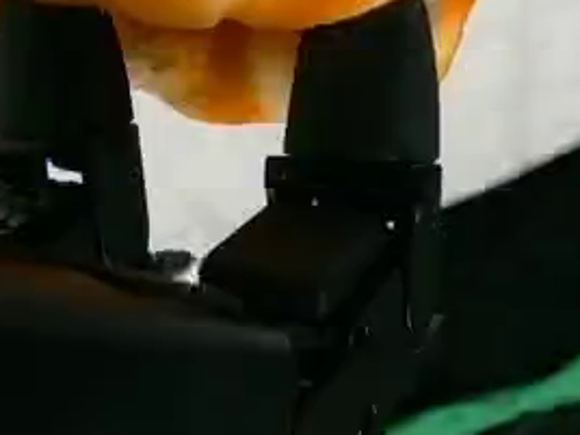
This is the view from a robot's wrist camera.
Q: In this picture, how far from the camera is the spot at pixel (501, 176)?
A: 575 mm
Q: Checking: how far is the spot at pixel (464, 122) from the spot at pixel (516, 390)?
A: 394 mm
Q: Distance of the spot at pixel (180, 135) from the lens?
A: 378 mm
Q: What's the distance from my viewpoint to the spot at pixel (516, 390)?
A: 777 mm
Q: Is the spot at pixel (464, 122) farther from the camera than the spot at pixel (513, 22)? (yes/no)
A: Yes
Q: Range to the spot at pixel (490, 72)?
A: 407 mm
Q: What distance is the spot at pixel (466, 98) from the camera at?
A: 431 mm
